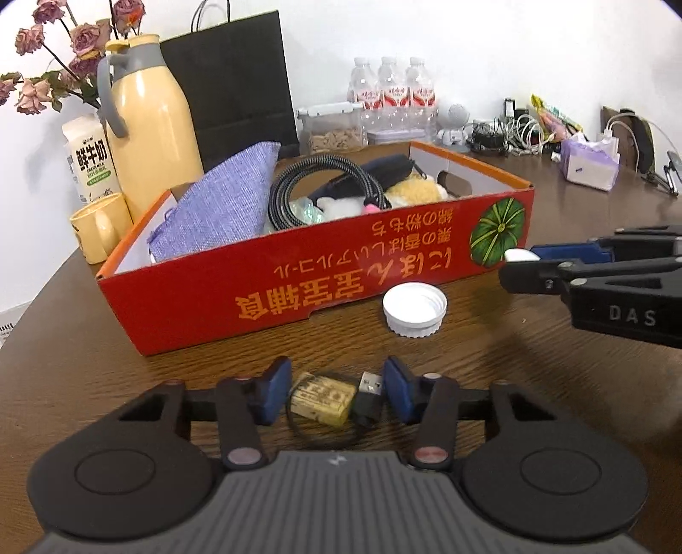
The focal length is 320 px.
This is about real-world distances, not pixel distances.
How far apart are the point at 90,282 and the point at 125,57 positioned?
32.2cm

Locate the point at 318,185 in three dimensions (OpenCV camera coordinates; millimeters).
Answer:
(-27, -129, 399)

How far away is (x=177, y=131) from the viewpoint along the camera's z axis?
38.4 centimetres

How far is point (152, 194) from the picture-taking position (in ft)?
1.288

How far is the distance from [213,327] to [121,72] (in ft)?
1.362

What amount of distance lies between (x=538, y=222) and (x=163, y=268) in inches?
14.85

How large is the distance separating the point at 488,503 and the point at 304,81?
0.716 m

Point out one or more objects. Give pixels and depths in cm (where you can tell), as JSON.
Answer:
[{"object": "purple pouch", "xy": [222, 209], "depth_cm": 20.6}, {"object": "box", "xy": [256, 294], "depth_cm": 19.7}, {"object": "yellowish block", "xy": [324, 399], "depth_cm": 14.9}, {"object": "mug", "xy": [100, 226], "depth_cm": 32.3}, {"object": "braided cable", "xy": [299, 192]}, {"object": "yellow flask", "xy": [154, 128], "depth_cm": 35.1}]

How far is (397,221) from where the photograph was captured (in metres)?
0.194

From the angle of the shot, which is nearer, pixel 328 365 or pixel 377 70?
pixel 328 365

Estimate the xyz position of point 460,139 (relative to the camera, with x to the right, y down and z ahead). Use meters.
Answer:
(0.286, -0.344, 0.660)

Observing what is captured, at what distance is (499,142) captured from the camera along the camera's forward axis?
0.639 meters

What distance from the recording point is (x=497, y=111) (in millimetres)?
678

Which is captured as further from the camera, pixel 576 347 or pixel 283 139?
pixel 283 139

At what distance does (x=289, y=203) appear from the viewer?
256 mm

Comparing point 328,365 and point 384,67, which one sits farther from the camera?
point 384,67

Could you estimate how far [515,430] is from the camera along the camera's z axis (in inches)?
2.45

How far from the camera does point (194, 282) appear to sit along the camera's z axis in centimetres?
18.0
